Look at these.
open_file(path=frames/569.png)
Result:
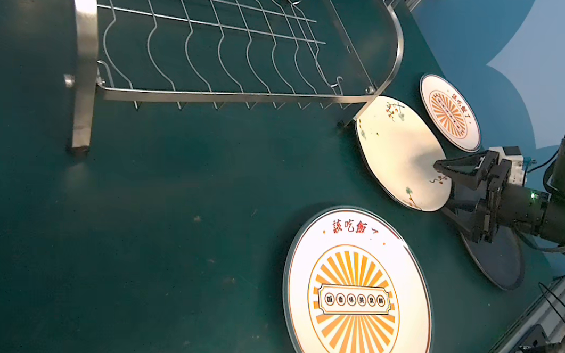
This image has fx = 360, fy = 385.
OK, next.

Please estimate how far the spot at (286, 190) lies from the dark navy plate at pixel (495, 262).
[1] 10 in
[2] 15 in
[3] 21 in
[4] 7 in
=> [2] 15 in
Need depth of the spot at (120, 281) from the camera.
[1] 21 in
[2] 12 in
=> [2] 12 in
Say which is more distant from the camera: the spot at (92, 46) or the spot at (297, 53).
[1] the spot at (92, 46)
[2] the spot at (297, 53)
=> [2] the spot at (297, 53)
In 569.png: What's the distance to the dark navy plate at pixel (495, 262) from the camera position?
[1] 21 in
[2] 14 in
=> [1] 21 in
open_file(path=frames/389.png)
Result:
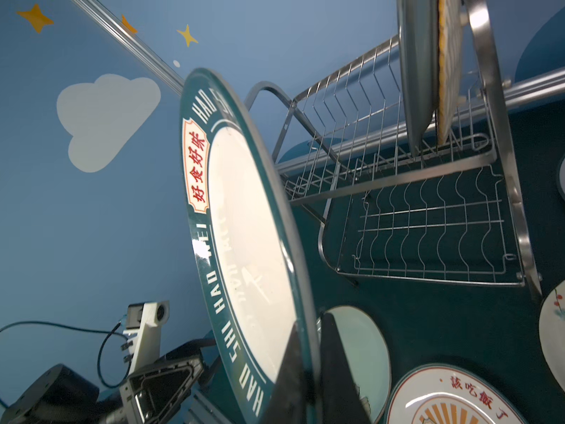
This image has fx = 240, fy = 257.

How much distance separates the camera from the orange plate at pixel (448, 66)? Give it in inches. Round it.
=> 6 in
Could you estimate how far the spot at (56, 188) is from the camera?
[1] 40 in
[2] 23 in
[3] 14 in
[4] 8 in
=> [2] 23 in
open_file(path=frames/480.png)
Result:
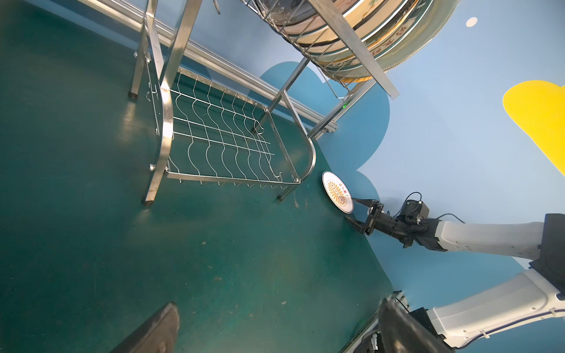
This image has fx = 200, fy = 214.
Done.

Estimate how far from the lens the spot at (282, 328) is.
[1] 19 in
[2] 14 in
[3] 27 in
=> [2] 14 in
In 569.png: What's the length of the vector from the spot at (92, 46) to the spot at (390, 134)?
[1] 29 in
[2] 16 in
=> [2] 16 in
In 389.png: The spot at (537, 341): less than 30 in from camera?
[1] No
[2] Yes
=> [2] Yes
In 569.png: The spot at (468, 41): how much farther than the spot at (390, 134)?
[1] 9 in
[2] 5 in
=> [1] 9 in
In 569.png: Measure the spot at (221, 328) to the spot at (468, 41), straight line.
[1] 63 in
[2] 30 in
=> [2] 30 in
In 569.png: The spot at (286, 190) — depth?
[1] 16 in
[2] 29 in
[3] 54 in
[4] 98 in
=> [1] 16 in
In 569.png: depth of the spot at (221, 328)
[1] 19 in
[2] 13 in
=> [2] 13 in
